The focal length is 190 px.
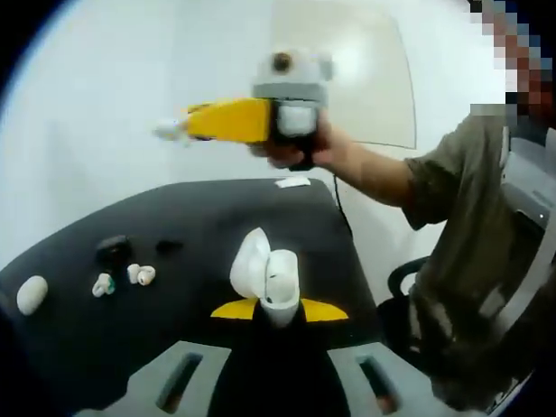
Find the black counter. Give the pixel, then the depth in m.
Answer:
(211, 214), 0.330 m

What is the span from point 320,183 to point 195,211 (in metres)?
0.379

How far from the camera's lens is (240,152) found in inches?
28.23

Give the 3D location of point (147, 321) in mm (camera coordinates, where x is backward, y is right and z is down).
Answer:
(-97, -96, 82)

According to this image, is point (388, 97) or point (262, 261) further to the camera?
point (388, 97)

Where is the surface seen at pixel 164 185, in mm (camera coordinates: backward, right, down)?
(-727, -495, -102)

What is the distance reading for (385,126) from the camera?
0.615 m

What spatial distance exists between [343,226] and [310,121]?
0.169 metres

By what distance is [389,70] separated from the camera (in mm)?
529

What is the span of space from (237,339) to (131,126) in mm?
808

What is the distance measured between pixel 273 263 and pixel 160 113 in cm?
89.6

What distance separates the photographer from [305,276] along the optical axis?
15.9cm

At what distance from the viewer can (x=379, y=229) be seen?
28.05 inches

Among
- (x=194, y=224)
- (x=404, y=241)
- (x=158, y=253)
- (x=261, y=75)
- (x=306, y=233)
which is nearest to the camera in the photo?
(x=261, y=75)

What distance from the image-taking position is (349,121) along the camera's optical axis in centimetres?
63.0

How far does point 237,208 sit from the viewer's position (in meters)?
0.361

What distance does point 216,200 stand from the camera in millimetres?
420

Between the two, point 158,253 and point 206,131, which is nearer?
point 206,131

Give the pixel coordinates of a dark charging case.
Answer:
[114,251]
